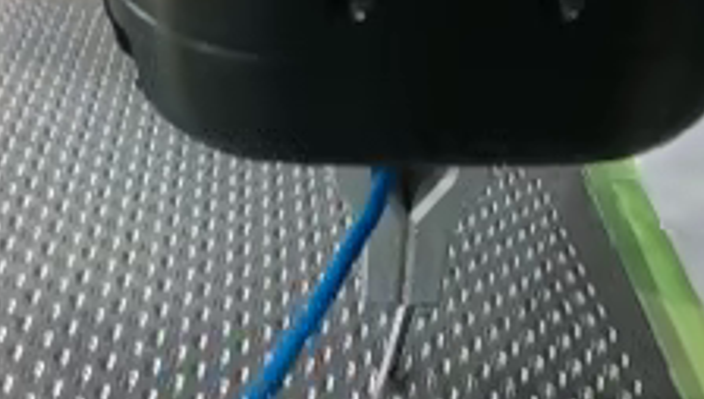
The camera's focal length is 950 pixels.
What's the distance from my viewpoint to the spot at pixel (262, 306)?

481 mm.

Give the 3D distance separating the spot at pixel (262, 306) and the spot at pixel (14, 89).

257 mm.

Tell me the distance from the camera to the spot at pixel (130, 64).

688 mm.

Which is at a greater distance from the camera, the spot at pixel (133, 378) or the spot at pixel (583, 318)?

The spot at pixel (583, 318).

Compute the depth of the spot at pixel (14, 89) in camera coordinates.

621 mm.

How far away does the spot at pixel (177, 278) sit from the point where this was shot?

488 mm.

How far is the spot at pixel (177, 278) away from the spot at pixel (133, 378)?

79 mm.

